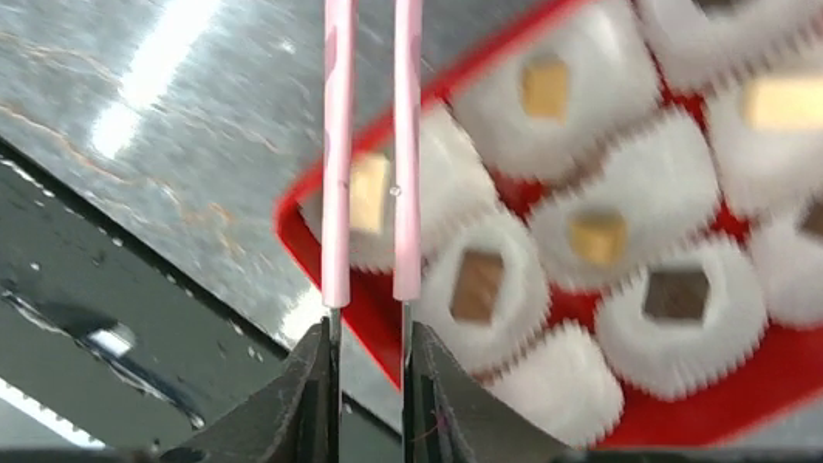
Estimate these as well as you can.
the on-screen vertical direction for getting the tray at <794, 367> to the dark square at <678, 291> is up
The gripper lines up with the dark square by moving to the right.
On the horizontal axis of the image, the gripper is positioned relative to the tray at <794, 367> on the left.
